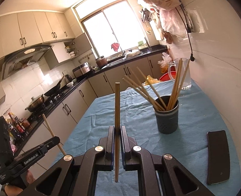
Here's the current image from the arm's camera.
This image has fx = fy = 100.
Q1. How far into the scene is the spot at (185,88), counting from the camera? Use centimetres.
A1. 44.8 centimetres

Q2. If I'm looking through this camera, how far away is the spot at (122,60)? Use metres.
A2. 1.658 metres

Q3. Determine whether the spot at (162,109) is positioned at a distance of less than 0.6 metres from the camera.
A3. yes

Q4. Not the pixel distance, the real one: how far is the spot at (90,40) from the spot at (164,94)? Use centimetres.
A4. 214.0 centimetres

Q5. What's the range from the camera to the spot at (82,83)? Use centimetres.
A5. 159.1 centimetres

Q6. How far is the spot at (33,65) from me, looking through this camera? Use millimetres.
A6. 1168 millimetres

